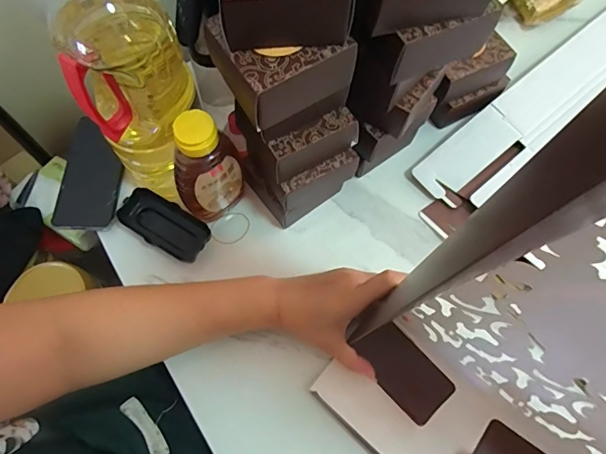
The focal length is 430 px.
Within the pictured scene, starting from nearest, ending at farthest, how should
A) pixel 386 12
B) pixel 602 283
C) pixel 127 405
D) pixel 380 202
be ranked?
pixel 602 283, pixel 386 12, pixel 127 405, pixel 380 202

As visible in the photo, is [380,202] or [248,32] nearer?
[248,32]

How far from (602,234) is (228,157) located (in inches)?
12.00

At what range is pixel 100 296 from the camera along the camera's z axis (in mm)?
361

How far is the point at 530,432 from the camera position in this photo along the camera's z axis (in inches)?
16.89

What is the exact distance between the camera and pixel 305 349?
449 millimetres

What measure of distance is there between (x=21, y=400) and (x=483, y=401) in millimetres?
411

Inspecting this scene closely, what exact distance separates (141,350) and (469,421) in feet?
1.05

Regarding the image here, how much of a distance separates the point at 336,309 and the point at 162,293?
0.16 m

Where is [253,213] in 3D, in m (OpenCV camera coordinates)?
(-0.062, -0.016, 0.511)

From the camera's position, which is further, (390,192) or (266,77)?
(390,192)

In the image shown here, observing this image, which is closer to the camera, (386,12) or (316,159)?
(386,12)

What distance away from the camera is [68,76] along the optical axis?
12.95 inches

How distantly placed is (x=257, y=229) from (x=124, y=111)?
197mm

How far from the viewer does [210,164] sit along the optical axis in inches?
15.86

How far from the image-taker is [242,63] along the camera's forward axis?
31.0cm

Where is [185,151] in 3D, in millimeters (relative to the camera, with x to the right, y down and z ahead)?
(-109, -69, 378)

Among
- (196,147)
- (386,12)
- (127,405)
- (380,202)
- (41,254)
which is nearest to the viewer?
(386,12)

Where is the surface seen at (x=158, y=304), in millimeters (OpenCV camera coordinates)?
(-130, 69, 370)

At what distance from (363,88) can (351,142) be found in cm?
5.4

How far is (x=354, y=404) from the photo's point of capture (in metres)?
0.43

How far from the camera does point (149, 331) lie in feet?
1.20

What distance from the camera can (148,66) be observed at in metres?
0.38
